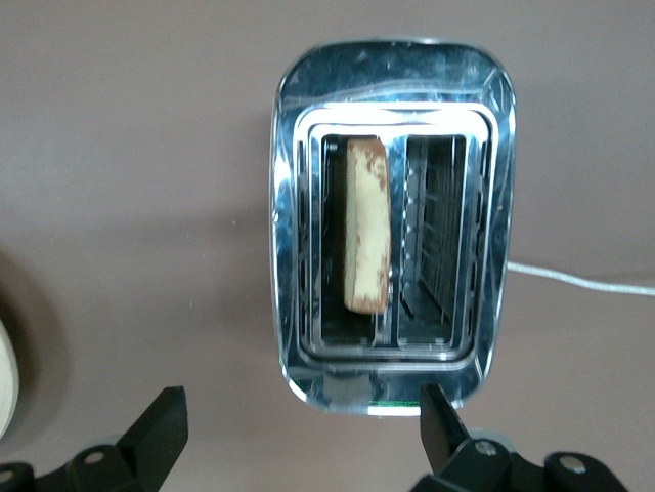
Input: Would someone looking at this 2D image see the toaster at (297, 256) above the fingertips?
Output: Yes.
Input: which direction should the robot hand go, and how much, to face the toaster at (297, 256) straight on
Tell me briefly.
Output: Just 1 centimeter to the left and 4 centimeters up.
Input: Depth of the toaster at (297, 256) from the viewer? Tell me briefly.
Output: 26 centimeters, roughly.
